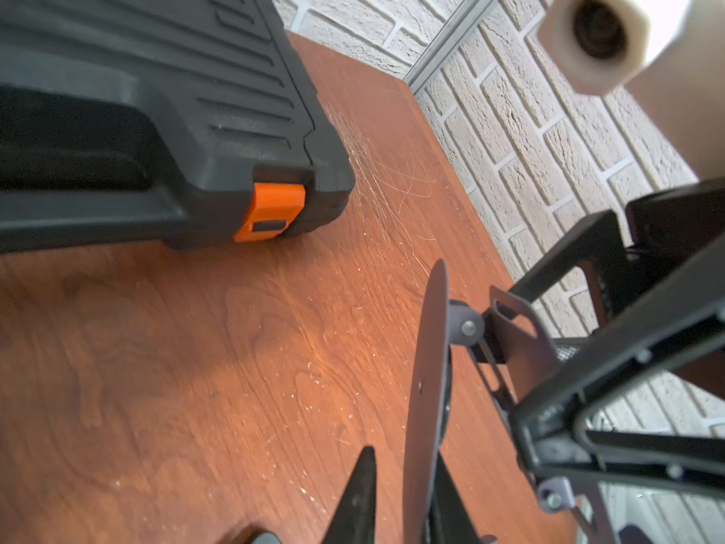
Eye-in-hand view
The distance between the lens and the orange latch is 193 mm.
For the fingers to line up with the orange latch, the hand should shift 77 mm left.
